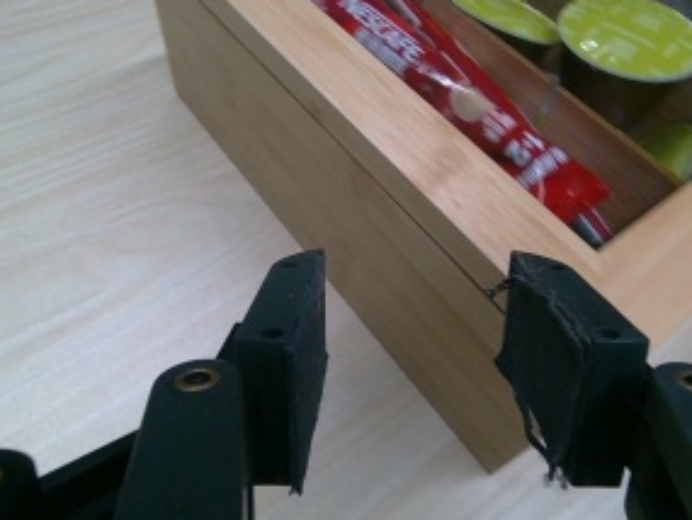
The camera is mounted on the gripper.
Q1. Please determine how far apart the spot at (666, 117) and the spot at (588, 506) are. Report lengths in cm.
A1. Around 15.5 cm.

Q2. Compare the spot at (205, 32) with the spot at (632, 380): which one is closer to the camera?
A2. The spot at (632, 380).

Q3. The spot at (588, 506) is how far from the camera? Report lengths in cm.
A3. Around 17.2 cm.

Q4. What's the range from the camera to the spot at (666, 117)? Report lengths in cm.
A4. Around 21.0 cm.

